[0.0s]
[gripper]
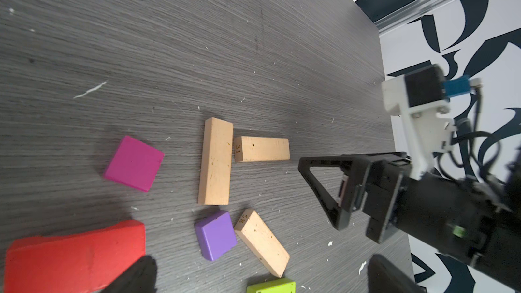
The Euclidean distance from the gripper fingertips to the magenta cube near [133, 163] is 11.4 cm.
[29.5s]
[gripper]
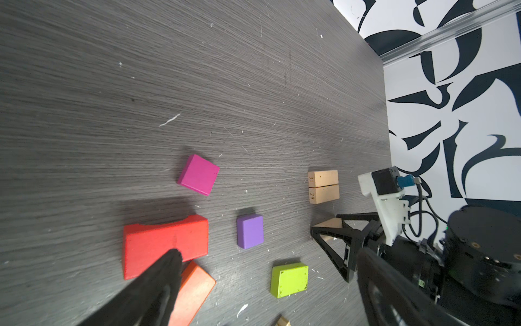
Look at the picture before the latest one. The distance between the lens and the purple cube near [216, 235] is 19.1 cm.
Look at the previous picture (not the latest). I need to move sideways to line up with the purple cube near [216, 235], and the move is 3.6 cm left.
